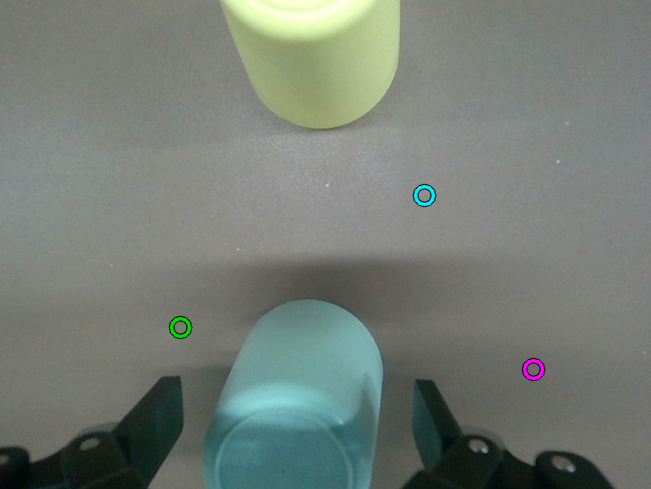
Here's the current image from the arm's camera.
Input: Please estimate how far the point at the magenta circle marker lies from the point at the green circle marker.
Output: 0.187 m.
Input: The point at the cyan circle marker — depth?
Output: 0.198 m.
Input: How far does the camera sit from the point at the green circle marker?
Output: 0.211 m.
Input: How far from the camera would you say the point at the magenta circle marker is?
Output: 0.202 m.
